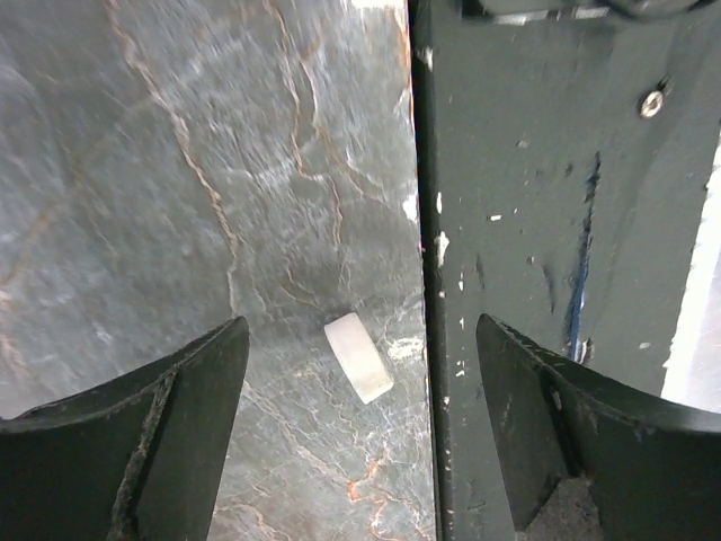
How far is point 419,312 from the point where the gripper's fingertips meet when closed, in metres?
0.031

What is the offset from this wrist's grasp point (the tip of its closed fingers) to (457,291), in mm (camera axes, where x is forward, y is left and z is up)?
(21, -37, 11)

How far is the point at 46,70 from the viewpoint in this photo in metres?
0.114

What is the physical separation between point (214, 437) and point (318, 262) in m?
0.065

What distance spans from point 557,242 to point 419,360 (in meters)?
0.071

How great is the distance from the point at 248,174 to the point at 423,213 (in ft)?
0.198

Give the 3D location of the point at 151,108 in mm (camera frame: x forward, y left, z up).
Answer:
(123, 61, 46)

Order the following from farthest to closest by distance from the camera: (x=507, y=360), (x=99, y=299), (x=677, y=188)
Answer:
(x=677, y=188)
(x=99, y=299)
(x=507, y=360)

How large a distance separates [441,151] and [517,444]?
92 millimetres

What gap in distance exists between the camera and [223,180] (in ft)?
0.443

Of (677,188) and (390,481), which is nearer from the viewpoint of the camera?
(677,188)

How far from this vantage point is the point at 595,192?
0.162 metres

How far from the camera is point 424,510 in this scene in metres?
0.222

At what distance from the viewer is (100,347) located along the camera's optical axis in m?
0.148

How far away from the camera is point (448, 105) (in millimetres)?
140

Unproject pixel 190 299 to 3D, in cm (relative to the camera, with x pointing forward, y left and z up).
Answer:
(14.8, 5.9, -0.9)

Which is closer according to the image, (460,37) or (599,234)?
(460,37)

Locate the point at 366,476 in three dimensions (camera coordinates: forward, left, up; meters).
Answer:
(0.202, 0.000, -0.094)

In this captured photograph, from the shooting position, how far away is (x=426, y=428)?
19.8cm

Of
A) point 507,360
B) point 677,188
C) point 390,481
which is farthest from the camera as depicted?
point 390,481

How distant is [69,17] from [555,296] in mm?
184

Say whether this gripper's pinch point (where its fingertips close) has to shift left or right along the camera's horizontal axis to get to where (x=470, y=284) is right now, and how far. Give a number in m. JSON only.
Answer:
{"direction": "right", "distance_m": 0.041}

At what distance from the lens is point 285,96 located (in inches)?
5.09

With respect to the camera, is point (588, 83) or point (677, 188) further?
point (677, 188)

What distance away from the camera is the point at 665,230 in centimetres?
17.7

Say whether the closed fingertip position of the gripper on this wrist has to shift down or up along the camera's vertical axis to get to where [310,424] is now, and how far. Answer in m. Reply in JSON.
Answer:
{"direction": "down", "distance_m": 0.044}

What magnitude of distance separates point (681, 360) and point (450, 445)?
0.122 m
